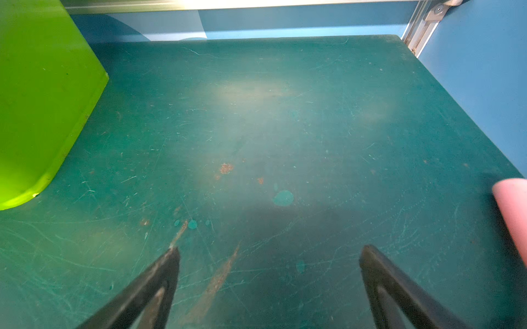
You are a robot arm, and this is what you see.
**Question:** I want to touch the lime-green bin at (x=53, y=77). How should I move, in my own frame, in cm?
**Answer:** 24 cm to the left, 6 cm up, 17 cm forward

